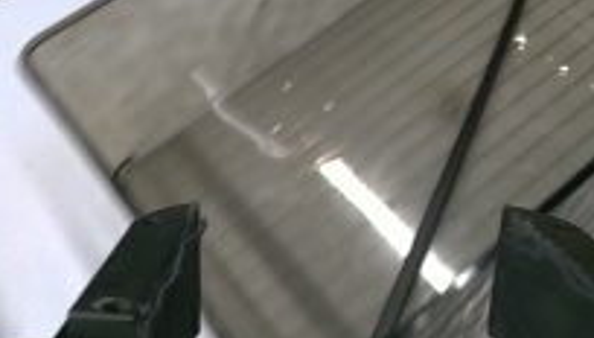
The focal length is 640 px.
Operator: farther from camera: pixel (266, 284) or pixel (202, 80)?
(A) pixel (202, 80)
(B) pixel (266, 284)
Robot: (A) pixel (202, 80)
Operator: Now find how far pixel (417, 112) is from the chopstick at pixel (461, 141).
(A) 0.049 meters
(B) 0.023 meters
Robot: (B) 0.023 meters
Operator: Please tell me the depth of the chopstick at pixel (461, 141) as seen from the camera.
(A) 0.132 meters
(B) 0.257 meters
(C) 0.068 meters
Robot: (B) 0.257 meters
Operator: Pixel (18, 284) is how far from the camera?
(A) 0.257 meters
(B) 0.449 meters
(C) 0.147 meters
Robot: (A) 0.257 meters
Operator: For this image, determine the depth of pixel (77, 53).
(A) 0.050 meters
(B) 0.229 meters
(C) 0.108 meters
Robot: (B) 0.229 meters
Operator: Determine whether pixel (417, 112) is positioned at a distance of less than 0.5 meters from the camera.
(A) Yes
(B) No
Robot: (A) Yes
